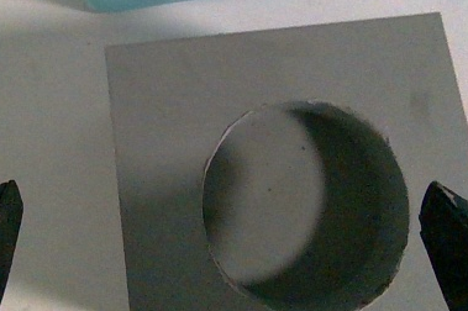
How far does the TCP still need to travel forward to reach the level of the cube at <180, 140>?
19 mm
